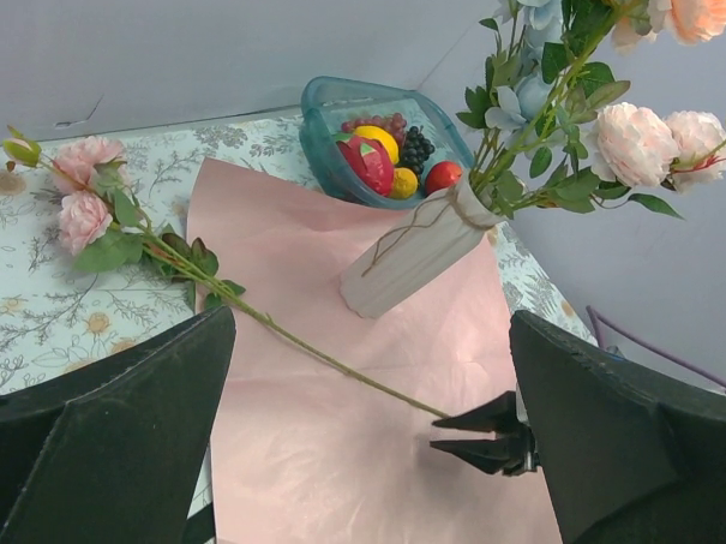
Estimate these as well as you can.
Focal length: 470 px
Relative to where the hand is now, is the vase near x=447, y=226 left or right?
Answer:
right
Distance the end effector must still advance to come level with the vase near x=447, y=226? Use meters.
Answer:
about 0.273 m
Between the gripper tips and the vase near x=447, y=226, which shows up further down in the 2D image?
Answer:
the gripper tips
